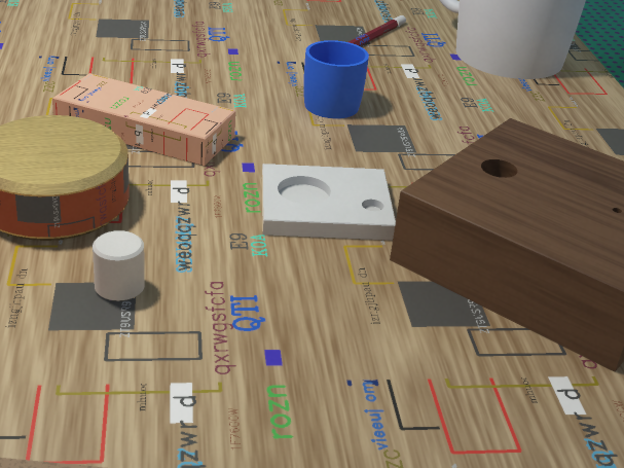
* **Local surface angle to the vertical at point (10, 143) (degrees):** 90
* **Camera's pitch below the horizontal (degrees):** 34
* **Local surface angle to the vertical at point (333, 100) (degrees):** 5
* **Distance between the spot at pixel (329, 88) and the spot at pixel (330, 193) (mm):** 110
